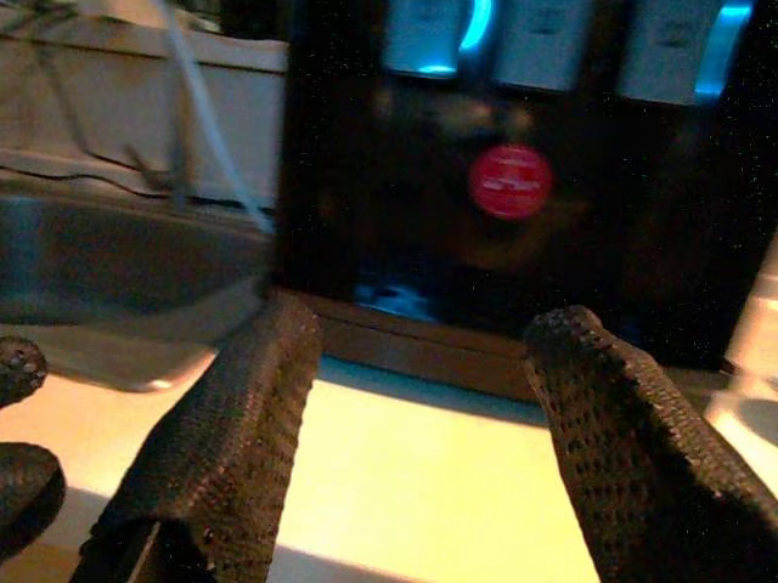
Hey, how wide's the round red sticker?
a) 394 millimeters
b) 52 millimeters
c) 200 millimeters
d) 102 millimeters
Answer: b)
